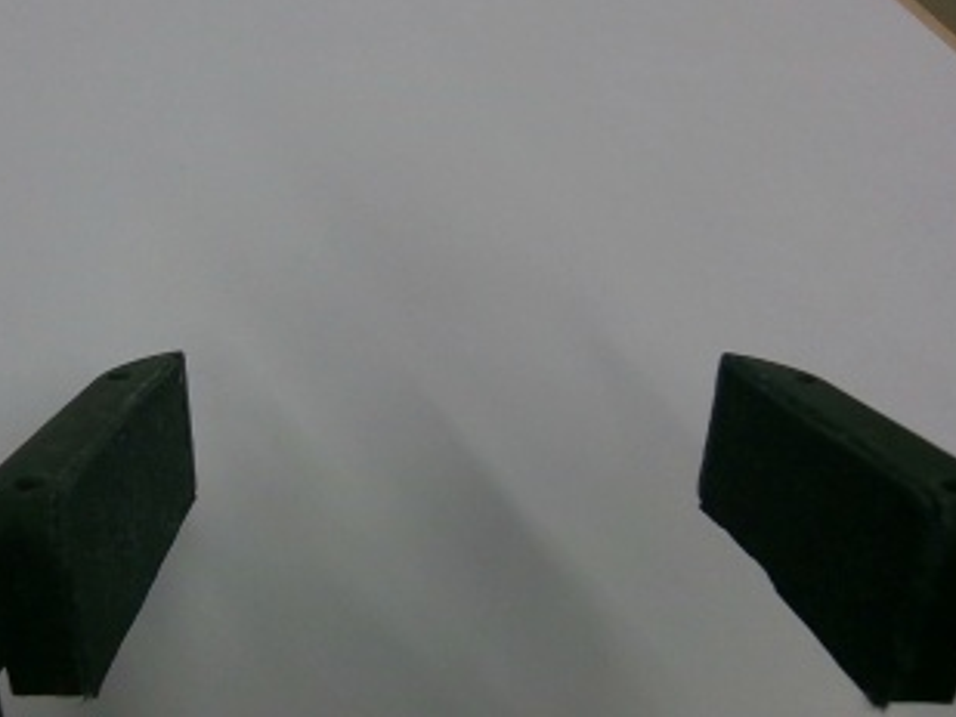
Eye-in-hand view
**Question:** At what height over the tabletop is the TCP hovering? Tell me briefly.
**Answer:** I'd estimate 22 mm.

